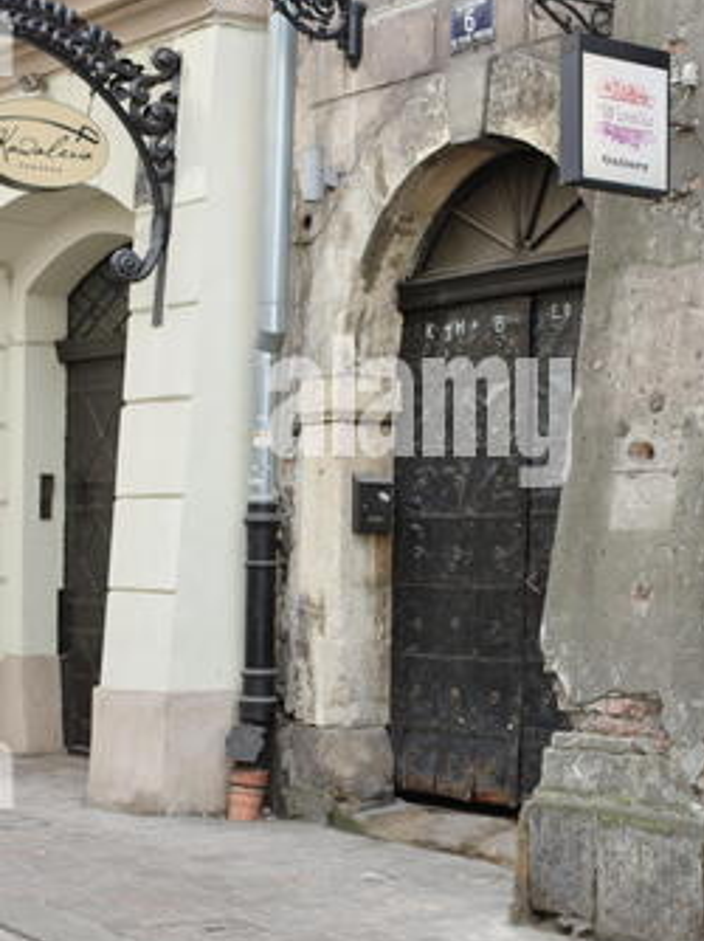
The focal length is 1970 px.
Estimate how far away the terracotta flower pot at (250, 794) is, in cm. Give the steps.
Endpoints: (247, 766), (247, 821)
Real span ≈ 27.1 cm
Span in the image = 821 - 766 = 55 px
Depth = focal length × real span / span in the image = 1970 × 27.1 / 55 = 970.7 cm
